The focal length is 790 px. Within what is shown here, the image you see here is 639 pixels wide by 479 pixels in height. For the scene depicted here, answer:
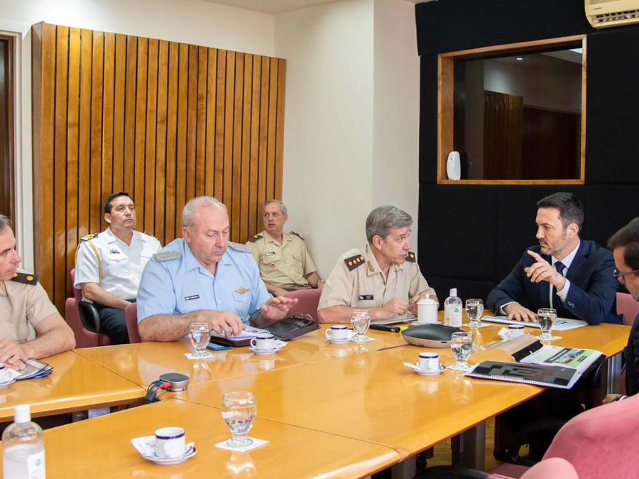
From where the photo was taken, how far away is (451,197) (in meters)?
7.09

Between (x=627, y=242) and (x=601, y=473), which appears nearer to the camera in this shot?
(x=601, y=473)

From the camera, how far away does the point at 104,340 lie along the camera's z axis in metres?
5.78

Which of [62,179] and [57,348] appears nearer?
[57,348]

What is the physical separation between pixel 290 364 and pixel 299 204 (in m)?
4.42

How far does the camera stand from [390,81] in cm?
699

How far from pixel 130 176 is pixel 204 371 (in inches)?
155

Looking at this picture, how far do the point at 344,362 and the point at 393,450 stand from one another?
115 centimetres

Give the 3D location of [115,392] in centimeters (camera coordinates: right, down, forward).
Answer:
(-72, 54, 274)

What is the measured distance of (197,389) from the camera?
2.78m

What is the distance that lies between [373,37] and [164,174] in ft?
7.12

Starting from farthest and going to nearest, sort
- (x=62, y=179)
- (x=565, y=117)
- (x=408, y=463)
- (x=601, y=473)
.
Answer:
(x=565, y=117)
(x=62, y=179)
(x=408, y=463)
(x=601, y=473)

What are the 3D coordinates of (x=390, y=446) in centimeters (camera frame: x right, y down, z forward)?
(20, 57, 219)

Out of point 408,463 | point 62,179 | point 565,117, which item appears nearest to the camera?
point 408,463

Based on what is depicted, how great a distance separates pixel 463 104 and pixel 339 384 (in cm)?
497

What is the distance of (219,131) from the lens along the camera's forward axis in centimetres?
723

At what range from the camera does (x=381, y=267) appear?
4.75m

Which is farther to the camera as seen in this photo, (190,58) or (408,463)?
(190,58)

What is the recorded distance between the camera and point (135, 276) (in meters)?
6.20

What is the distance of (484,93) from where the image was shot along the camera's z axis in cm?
746

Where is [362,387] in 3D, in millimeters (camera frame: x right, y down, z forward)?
(156, 536, 2855)

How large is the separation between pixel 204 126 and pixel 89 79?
3.79ft

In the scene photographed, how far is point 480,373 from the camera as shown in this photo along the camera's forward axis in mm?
3014
